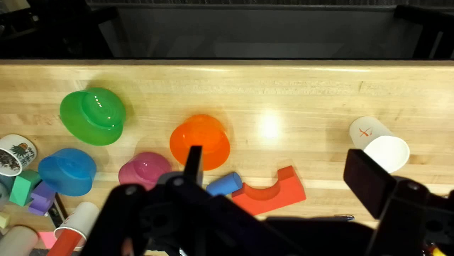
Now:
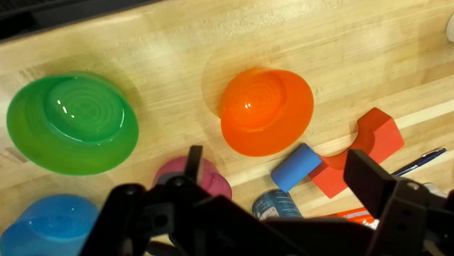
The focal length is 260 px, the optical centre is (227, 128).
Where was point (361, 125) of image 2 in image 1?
[277, 174]
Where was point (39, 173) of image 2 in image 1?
[70, 133]
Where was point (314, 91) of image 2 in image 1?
[244, 140]
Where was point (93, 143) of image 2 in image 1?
[102, 127]
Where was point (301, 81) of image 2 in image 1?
[222, 133]
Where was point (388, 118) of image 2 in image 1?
[291, 176]
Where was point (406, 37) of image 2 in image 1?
[315, 126]
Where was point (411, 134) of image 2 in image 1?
[323, 195]
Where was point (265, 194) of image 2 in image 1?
hidden
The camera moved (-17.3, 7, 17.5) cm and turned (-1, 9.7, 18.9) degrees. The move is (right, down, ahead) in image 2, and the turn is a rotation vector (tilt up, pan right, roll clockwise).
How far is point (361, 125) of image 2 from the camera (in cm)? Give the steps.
In image 1: (277, 174)
Lens distortion: small
Without the rotation = (277, 174) rotated by (1, -9.7, -18.9) degrees = (244, 157)
Shift in x = 244 - 361 = -117 px
Pixels from centre = 244 - 227 = 17 px
Depth = (focal length × move right - pixels from centre × move ahead) / shift = (260 × (-17.3) - 17 × 17.5) / (-117) = (-4498 - 297.5) / (-117) = -4795.5 / (-117) = 41.0 cm
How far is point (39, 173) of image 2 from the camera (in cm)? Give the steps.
In image 1: (70, 133)
Lens distortion: small
Without the rotation = (70, 133) rotated by (1, -9.7, -18.9) degrees = (15, 194)
Shift in x = 15 - 39 = -24 px
Pixels from centre = 15 - 227 = -212 px
Depth = (focal length × move right - pixels from centre × move ahead) / shift = (260 × (-17.3) - (-212) × 17.5) / (-24) = (-4498 - (-3710)) / (-24) = -788 / (-24) = 32.8 cm
